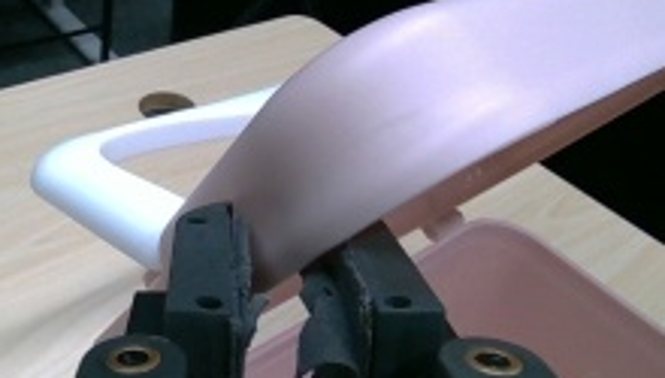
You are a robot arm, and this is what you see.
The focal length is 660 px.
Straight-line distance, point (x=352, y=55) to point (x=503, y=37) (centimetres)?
Straight line: 1.9 cm.
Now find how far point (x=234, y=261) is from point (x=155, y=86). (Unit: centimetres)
It comes to 51.0 cm.
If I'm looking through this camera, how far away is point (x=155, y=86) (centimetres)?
Somewhere near 56.5 cm.
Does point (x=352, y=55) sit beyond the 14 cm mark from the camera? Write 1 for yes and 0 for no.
0
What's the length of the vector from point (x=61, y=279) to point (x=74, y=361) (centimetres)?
About 6.0 cm, straight-line.
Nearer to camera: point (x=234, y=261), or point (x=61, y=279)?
Point (x=234, y=261), by the look of it.
